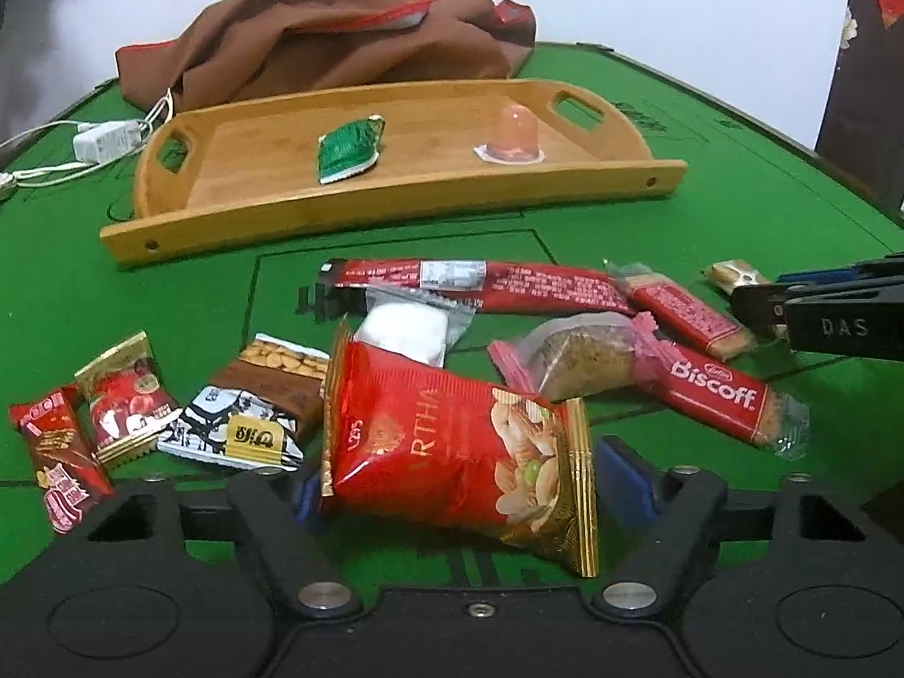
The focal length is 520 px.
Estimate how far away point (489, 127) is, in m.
0.42
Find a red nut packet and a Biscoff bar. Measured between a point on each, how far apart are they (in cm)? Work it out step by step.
Red nut packet: at (456, 451), depth ~ 12.3 cm
Biscoff bar: at (714, 392), depth ~ 19.0 cm
Gap across the image ~ 9.8 cm
Depth gap = 19.0 - 12.3 = 6.7 cm
Straight-line distance = sqrt(gap across the image**2 + depth gap**2) = sqrt(9.8**2 + 6.7**2) = 11.9 cm
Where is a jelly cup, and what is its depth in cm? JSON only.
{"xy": [512, 134], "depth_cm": 35.1}
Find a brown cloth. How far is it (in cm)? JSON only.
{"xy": [331, 40], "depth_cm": 44.5}
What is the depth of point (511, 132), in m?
0.35
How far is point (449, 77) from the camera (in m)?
0.50
